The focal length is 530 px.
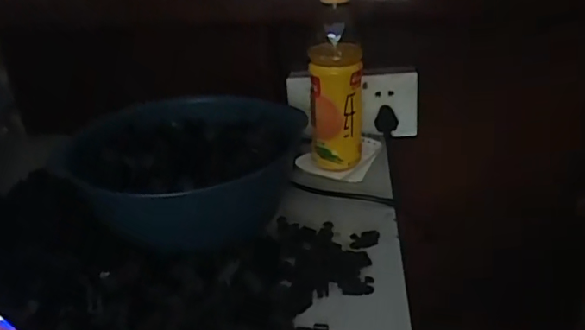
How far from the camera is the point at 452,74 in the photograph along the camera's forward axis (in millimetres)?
832

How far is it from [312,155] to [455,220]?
205 millimetres

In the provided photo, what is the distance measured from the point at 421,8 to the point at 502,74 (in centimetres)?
24.6

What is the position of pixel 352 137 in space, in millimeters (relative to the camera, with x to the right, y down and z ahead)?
(68, -31, 600)

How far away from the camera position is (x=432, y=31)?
0.69 metres

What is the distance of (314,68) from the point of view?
565 millimetres

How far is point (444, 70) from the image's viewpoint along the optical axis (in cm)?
81.5

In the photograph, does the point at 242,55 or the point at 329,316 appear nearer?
the point at 329,316

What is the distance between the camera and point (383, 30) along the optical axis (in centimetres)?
66.0

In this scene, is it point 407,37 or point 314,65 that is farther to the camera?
point 407,37

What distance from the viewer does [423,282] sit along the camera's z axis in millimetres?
701

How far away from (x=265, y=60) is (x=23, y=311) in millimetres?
393

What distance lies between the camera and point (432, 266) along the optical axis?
69.3cm

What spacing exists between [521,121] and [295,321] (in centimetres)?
63.1

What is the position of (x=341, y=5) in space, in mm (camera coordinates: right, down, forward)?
(49, -160, 534)

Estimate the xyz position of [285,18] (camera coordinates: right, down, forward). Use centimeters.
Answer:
(-0.8, -15.7, 57.1)

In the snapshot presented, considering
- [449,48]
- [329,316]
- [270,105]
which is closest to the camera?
[329,316]

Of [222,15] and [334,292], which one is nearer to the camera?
[334,292]

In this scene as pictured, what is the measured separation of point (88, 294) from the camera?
41.0 cm

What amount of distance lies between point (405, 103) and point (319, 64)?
18.5 cm

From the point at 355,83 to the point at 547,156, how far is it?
1.643 ft

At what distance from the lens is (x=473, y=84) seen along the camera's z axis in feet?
2.76

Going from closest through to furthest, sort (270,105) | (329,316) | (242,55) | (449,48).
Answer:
(329,316) → (270,105) → (242,55) → (449,48)
